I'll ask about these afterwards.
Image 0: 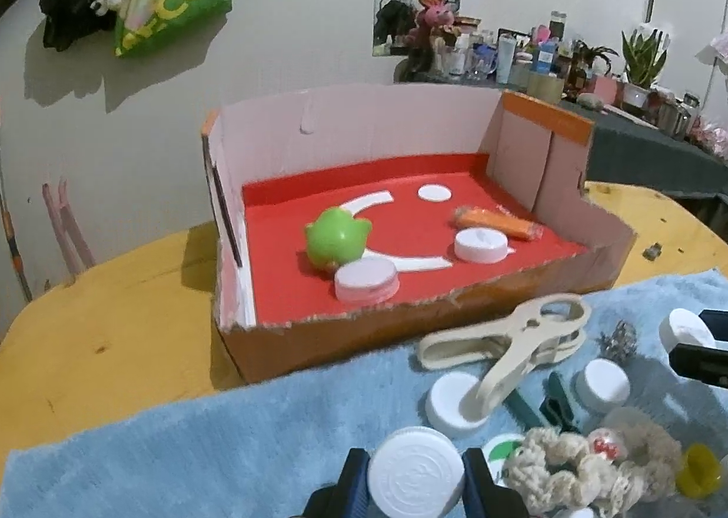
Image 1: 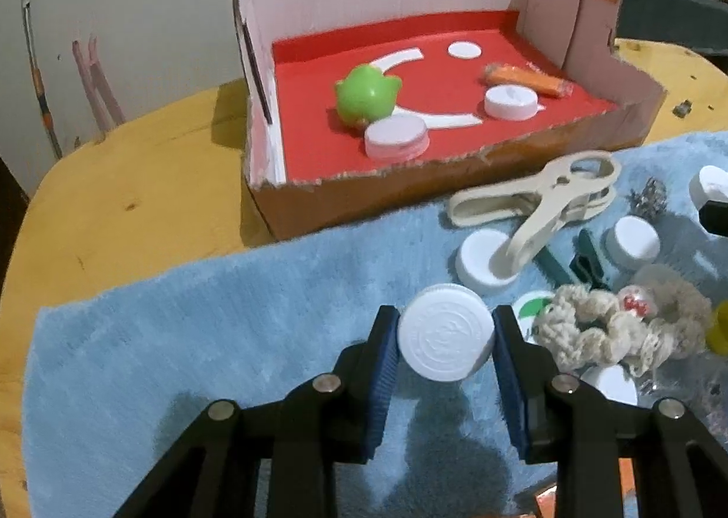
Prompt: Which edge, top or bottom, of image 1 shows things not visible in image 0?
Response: bottom

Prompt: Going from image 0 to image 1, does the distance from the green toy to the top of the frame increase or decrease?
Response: decrease

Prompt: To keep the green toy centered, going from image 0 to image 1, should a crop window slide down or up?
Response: up

